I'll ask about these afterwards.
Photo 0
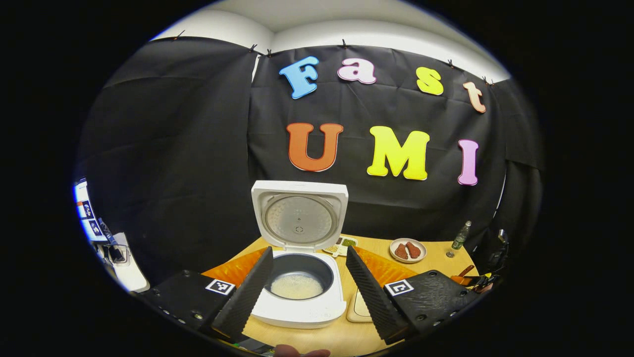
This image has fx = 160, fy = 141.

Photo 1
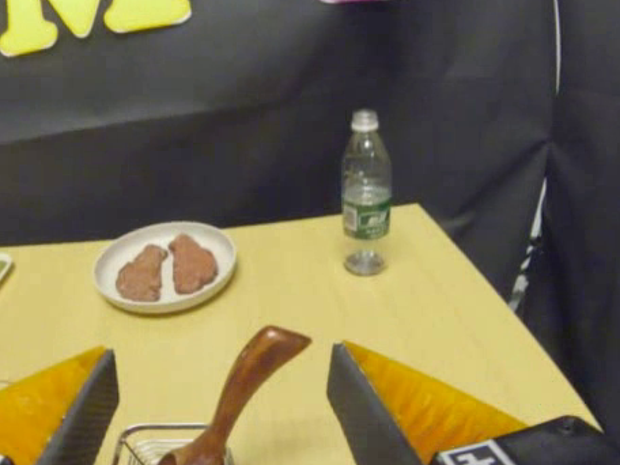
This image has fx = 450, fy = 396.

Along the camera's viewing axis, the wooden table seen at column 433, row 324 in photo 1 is 47.1 centimetres out.
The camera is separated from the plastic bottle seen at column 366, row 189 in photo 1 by 50.2 centimetres.
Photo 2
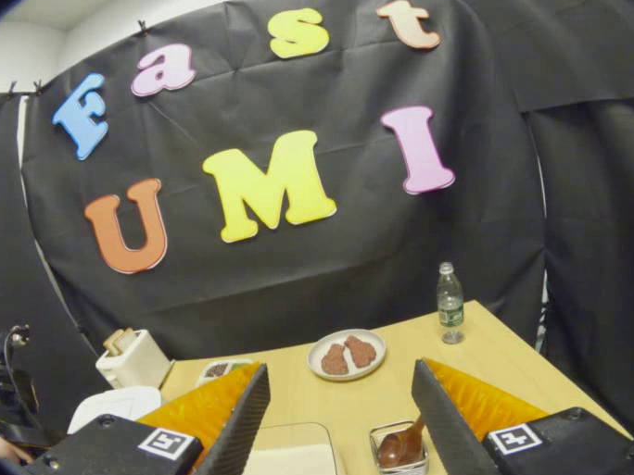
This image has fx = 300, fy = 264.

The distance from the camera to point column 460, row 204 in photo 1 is 91.0 centimetres.
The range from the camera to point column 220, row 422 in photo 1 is 23.7 centimetres.
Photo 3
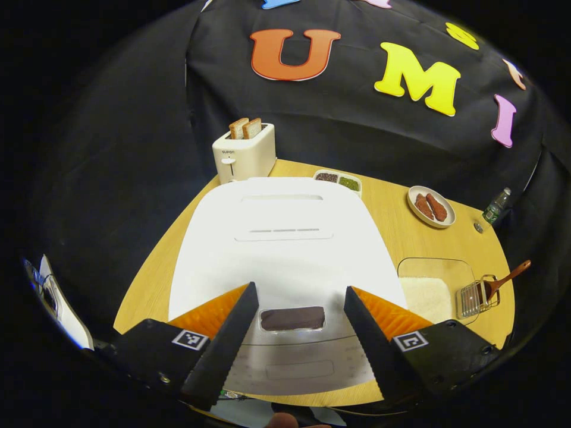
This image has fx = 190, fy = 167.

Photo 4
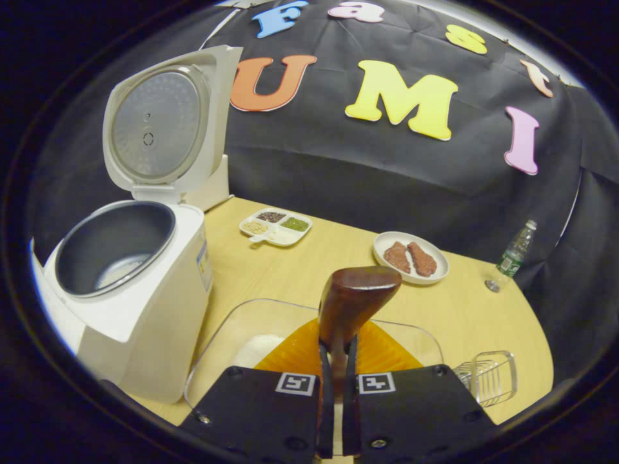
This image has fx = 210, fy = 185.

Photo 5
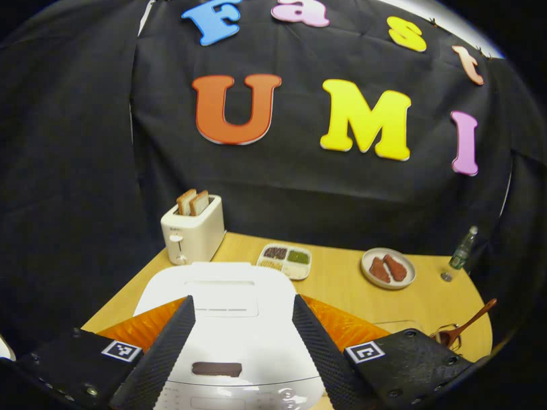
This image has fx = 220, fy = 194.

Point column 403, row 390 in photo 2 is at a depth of 51.8 centimetres.
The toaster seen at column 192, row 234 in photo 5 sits 45.6 centimetres from the camera.
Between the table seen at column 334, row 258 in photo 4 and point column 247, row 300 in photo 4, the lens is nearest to point column 247, row 300 in photo 4.
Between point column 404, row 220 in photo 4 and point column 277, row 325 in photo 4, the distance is 54.9 centimetres.
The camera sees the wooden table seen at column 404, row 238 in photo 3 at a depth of 38.6 centimetres.
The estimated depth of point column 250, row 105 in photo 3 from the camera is 55.7 centimetres.
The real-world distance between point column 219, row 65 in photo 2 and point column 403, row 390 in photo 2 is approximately 117.0 centimetres.
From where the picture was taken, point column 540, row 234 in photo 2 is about 87.9 centimetres away.
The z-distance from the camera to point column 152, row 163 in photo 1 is 70.9 centimetres.
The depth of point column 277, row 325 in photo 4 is 26.4 centimetres.
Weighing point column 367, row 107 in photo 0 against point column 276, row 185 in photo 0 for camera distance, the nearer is point column 276, row 185 in photo 0.
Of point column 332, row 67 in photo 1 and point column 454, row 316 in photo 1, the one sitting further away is point column 332, row 67 in photo 1.
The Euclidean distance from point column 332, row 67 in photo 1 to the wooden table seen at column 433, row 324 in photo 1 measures 50.7 centimetres.
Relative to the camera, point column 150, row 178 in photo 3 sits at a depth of 55.5 centimetres.
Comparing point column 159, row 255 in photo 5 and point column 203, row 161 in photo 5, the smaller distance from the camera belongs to point column 159, row 255 in photo 5.
